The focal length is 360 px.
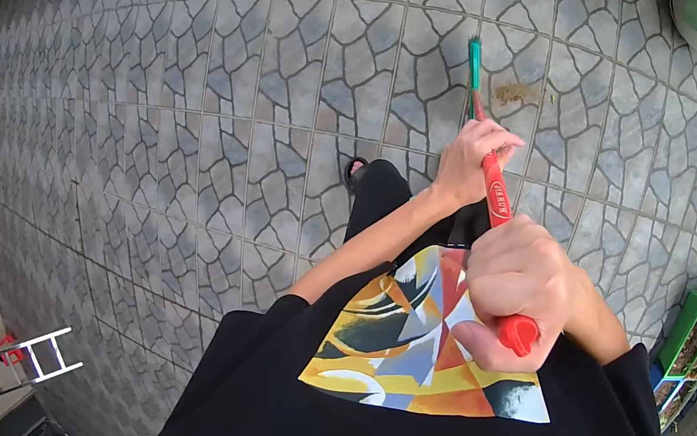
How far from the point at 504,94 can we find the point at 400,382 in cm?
130.4

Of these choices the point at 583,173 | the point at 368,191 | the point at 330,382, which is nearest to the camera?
the point at 330,382

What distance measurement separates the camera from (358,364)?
28.4 cm

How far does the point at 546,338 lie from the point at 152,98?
6.556ft

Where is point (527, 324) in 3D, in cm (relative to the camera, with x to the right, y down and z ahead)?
(10.1, 6.0, 18.1)

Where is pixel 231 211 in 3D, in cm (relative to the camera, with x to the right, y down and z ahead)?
(-57.9, -3.3, 174.2)

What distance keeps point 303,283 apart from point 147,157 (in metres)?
1.740

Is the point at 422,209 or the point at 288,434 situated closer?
the point at 288,434

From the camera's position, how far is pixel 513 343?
6.89 inches

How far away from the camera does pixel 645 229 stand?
1220 mm

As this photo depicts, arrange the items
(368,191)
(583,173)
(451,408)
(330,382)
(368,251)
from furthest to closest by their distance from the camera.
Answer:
(583,173) → (368,191) → (368,251) → (330,382) → (451,408)

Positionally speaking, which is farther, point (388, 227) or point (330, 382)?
point (388, 227)

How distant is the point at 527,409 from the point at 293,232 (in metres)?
1.528

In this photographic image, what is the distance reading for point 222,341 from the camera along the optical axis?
1.162ft

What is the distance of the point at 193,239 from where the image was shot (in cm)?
185.0

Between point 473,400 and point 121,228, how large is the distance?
2345 mm

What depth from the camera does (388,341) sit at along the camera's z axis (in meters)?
0.331

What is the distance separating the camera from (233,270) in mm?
1841

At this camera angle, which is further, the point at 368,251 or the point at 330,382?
the point at 368,251

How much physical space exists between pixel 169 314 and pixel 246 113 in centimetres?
140.2

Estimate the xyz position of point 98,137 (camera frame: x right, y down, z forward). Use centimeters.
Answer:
(-154.1, -49.0, 181.1)

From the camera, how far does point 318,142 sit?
1.539m

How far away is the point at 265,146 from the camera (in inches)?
62.36
